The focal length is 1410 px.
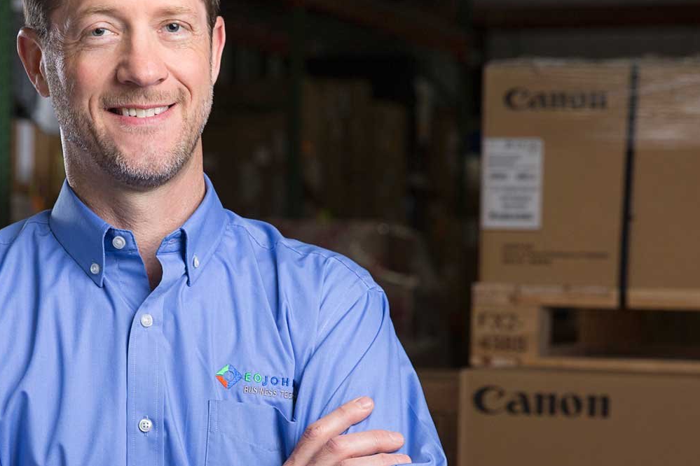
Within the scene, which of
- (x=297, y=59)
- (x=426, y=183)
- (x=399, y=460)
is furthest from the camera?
(x=426, y=183)

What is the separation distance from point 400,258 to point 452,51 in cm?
382

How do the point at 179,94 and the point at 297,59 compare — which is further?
the point at 297,59

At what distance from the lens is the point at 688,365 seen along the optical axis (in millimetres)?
3235

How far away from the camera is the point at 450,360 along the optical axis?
691 centimetres

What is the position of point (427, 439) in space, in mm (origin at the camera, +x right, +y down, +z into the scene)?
(103, 274, 1862)

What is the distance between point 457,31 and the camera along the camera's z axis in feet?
30.5

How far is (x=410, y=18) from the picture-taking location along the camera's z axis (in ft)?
27.6

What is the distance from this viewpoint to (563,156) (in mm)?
3328

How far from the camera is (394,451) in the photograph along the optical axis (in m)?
1.80

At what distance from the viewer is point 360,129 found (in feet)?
25.8

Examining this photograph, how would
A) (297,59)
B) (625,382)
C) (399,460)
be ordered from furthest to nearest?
(297,59), (625,382), (399,460)

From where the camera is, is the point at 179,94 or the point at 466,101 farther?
the point at 466,101

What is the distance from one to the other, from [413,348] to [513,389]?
7.11 ft

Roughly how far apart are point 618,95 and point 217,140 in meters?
4.03

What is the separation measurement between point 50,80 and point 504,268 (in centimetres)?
174

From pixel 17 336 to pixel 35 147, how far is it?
344 cm

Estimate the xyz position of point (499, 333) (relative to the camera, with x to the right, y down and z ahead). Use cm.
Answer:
(36, 24, 339)

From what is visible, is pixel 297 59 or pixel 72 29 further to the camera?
pixel 297 59

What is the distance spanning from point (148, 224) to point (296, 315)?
226 millimetres

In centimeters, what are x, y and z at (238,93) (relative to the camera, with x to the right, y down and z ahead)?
(-59, -74, 748)

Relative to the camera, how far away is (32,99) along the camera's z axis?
16.9ft

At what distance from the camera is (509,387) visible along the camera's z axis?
334 centimetres
